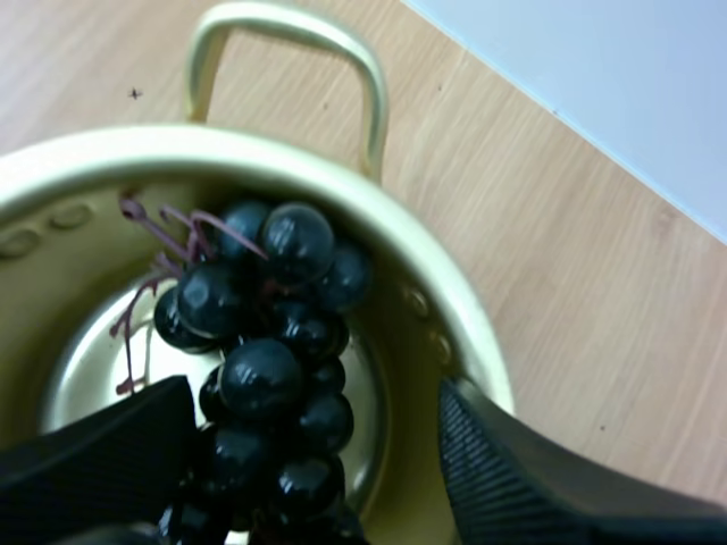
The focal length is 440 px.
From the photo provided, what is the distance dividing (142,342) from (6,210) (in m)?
0.07

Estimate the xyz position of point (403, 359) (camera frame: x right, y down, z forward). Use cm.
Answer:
(1.3, 2.9, 15.3)

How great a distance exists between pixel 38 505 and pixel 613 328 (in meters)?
0.22

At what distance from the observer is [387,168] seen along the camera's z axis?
197mm

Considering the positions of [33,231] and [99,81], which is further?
[99,81]

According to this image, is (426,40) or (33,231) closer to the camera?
(33,231)

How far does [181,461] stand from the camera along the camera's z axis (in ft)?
0.35

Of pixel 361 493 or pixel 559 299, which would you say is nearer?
pixel 361 493

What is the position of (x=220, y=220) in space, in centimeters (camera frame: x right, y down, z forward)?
(-4.0, -1.5, 11.9)

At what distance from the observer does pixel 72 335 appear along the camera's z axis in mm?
154

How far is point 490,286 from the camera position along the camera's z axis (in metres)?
0.20

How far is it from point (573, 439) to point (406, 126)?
0.16 meters

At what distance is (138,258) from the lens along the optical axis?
15.0 centimetres

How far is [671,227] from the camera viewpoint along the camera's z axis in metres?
0.22

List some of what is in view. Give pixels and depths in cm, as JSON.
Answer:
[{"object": "pot", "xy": [341, 194], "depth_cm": 11.2}]

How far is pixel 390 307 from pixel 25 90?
17.0 centimetres

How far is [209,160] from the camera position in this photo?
0.11 metres

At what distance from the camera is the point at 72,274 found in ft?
0.45
